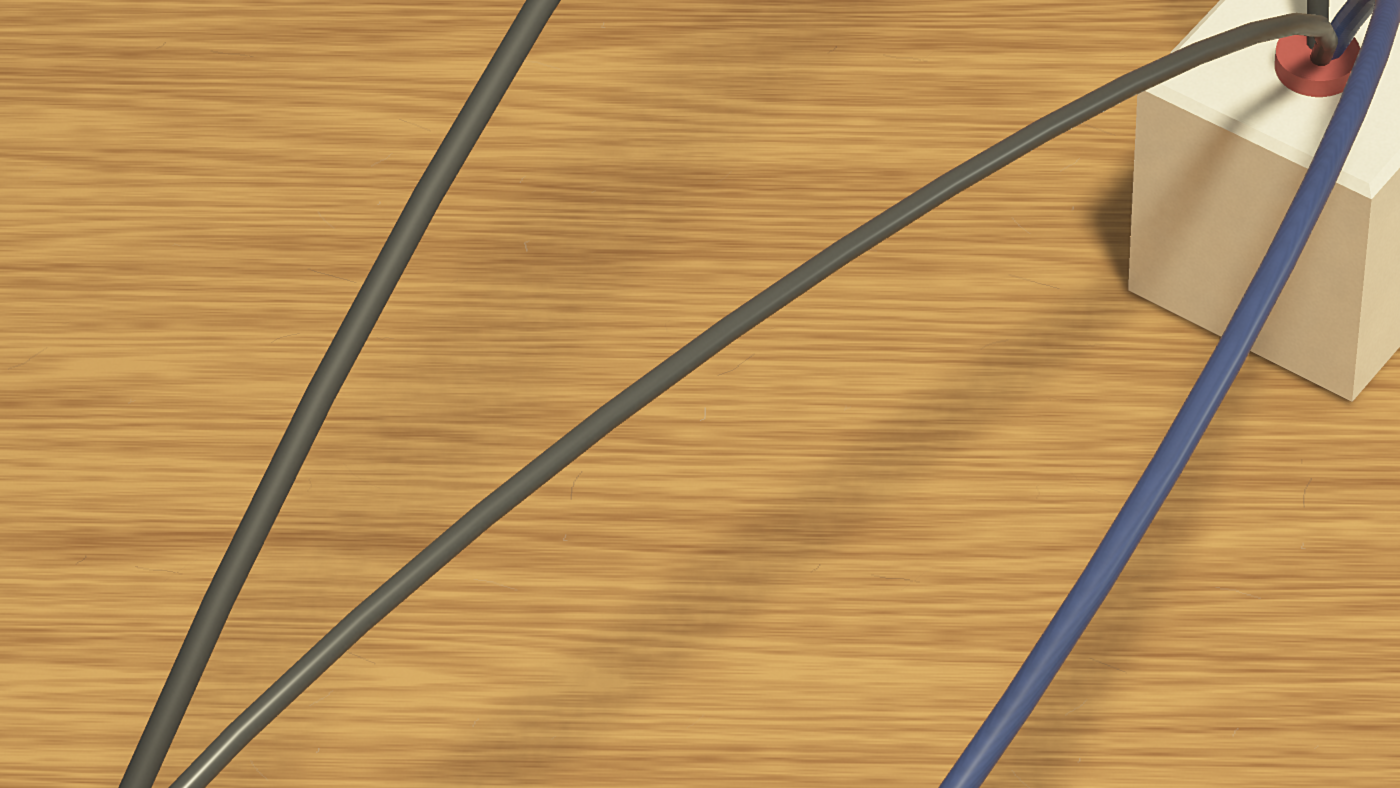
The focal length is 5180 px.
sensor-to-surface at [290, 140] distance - 122.6 cm
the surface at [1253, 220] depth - 113.9 cm
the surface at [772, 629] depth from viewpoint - 112.2 cm
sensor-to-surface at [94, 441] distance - 116.5 cm
